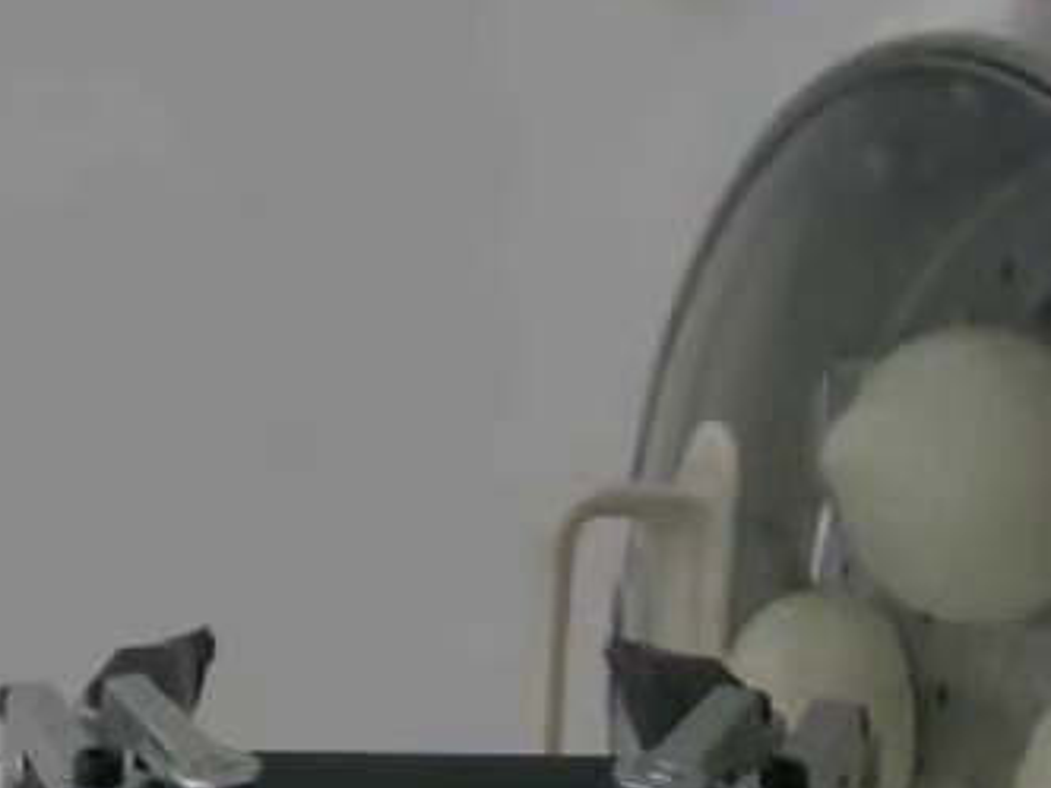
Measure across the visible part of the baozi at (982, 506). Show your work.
Physical size ≈ 8.0 cm
Opposite edges: (918, 336), (1024, 614)
Size in pixels = √((1024 - 918)² + (614 - 336)²) = 298 px
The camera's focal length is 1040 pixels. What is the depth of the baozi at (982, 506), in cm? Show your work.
Depth = focal length × physical size / size in pixels = 1040 × 8.0 / 298 = 27.9 cm
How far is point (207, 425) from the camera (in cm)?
57.7
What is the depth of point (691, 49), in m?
0.588
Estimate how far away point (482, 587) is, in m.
0.576
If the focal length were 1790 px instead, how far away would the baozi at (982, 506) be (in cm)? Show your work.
Depth = focal length × physical size / size in pixels = 1790 × 8.0 / 298 = 48.1 cm
